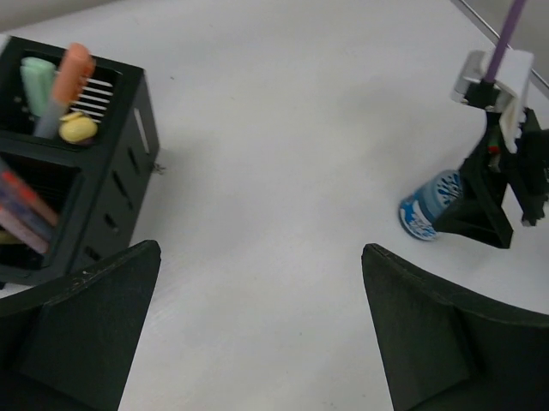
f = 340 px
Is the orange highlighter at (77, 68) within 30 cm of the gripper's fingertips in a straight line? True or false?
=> True
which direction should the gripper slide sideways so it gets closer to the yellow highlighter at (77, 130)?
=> Left
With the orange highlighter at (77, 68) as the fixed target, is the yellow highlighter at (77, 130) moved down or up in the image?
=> Up
